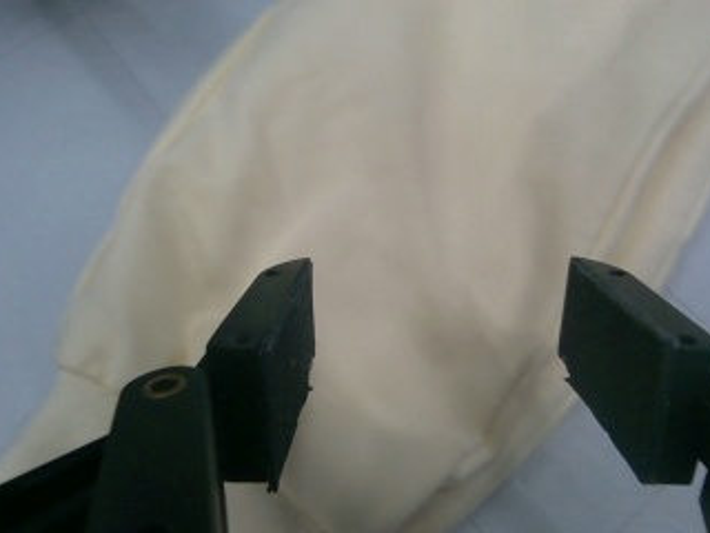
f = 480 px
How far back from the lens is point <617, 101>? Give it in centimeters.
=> around 16.8 cm
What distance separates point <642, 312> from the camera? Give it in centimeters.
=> around 7.3 cm
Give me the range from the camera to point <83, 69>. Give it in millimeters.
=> around 228 mm
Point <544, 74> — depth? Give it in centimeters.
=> around 17.7 cm
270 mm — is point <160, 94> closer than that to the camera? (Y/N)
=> Y
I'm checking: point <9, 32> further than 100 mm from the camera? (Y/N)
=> Y
